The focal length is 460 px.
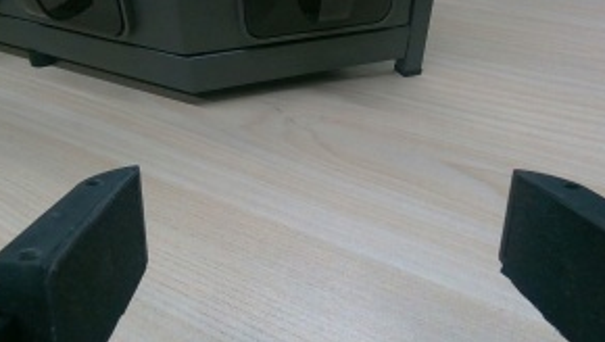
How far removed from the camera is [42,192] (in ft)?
0.441

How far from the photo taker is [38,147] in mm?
153

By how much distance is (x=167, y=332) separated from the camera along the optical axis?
3.88 inches

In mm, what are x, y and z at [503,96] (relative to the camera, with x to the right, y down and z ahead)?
(83, -31, 190)

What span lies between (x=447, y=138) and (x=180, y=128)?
96 mm

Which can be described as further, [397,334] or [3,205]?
[3,205]

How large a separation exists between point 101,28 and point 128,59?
15 mm

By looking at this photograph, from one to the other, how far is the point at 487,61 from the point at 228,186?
0.482 feet

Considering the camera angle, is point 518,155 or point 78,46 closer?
point 518,155

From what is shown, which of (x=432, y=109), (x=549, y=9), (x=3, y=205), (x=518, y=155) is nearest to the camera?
(x=3, y=205)

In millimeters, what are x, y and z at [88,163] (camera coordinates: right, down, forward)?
(-71, -2, 146)

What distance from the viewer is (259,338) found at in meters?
0.098

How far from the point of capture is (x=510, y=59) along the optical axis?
220 millimetres

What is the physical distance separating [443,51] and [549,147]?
0.279 feet

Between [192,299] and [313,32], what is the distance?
0.362 feet

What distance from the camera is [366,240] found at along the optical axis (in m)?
0.123

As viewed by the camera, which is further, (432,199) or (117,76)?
(117,76)

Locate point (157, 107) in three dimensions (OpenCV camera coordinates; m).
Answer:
(-0.057, -0.025, 0.176)

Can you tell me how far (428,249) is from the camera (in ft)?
0.397

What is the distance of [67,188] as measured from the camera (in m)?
0.138

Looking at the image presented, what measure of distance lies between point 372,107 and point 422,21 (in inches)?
1.66

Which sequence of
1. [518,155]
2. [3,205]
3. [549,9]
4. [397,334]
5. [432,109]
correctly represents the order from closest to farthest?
1. [397,334]
2. [3,205]
3. [518,155]
4. [432,109]
5. [549,9]

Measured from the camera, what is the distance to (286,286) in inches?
4.32
